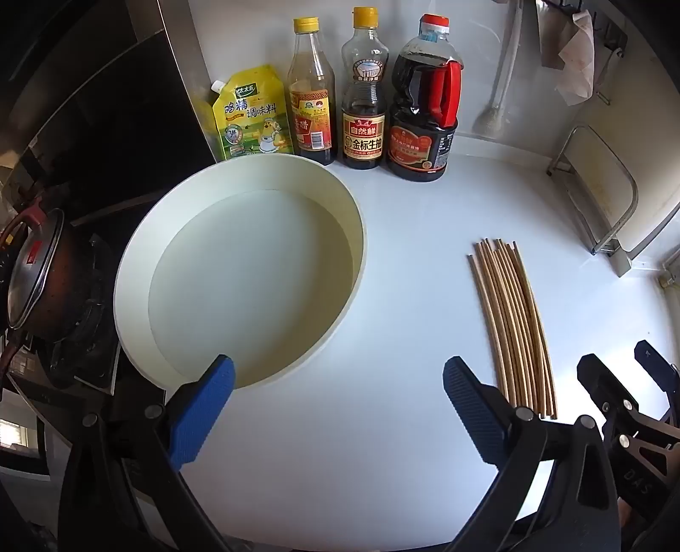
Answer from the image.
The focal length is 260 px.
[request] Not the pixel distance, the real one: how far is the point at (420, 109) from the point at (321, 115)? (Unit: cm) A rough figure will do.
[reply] 14 centimetres
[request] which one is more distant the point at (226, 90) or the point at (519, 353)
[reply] the point at (226, 90)
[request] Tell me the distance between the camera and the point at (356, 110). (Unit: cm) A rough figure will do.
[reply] 30 centimetres
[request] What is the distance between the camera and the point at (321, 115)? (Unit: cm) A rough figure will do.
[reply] 31 centimetres
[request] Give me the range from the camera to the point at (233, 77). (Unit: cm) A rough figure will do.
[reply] 29 centimetres
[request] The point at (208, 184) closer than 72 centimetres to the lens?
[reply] yes
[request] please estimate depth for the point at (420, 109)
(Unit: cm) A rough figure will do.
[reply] 28 centimetres
